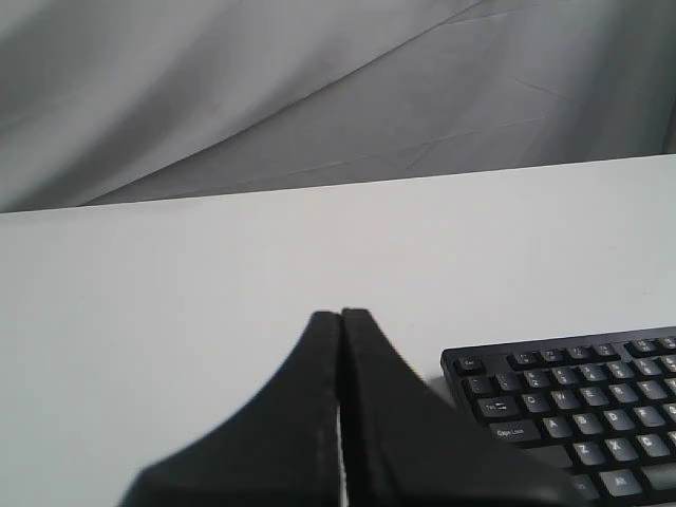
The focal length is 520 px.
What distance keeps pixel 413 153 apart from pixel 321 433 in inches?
39.06

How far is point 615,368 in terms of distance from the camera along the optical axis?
1.120ft

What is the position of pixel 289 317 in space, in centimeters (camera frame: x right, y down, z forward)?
(-3.9, 7.3, 43.5)

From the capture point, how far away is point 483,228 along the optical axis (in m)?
0.54

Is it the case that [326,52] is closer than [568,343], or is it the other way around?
[568,343]

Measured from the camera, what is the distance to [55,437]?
34.1 centimetres

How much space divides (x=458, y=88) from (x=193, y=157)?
0.51 meters

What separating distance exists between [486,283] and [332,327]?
1.230ft

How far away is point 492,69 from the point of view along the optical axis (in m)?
0.97

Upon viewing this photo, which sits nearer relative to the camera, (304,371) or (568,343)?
(304,371)

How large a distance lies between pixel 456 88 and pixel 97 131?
0.64 meters

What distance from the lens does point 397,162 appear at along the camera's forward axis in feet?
3.40

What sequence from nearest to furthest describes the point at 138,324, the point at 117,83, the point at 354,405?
the point at 354,405 < the point at 138,324 < the point at 117,83

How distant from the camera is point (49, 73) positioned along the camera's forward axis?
0.78 m

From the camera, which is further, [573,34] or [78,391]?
[573,34]

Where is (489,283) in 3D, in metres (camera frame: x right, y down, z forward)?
(0.136, 0.047, 0.462)

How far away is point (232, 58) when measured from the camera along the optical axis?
2.808 feet

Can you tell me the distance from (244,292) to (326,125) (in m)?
0.56

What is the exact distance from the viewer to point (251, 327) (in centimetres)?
42.5

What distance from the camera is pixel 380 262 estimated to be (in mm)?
495

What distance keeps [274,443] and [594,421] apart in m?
0.30

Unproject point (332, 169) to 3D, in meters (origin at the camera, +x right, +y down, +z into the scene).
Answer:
(-0.008, -0.118, 1.012)

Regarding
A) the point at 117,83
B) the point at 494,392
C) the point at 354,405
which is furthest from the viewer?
the point at 117,83
